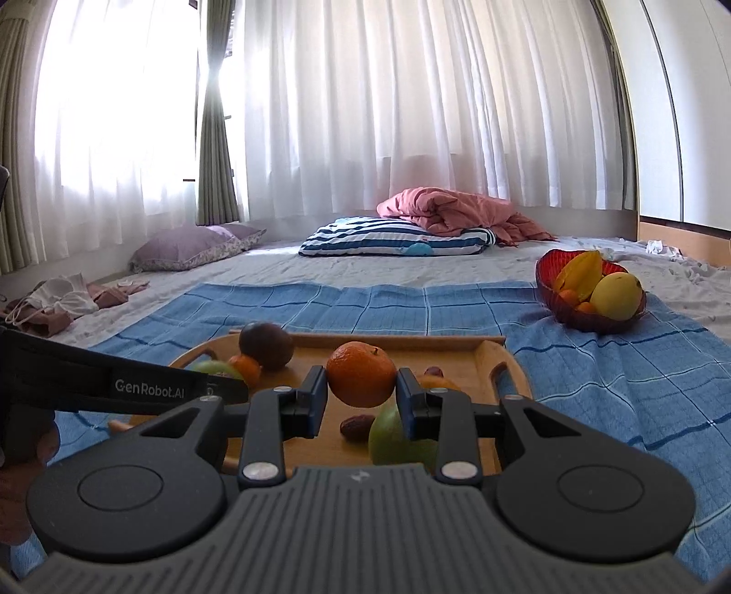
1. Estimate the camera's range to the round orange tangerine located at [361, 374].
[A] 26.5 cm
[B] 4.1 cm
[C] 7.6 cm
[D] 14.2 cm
D
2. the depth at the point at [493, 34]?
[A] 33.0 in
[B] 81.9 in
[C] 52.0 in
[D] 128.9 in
C
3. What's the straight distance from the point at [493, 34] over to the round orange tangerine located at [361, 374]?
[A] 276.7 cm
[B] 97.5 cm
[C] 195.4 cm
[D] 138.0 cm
C
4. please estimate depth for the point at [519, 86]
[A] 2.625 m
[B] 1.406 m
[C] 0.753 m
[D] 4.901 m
B
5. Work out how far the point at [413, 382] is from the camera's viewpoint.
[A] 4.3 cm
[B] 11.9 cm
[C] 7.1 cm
B
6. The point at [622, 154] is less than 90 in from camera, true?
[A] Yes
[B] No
A
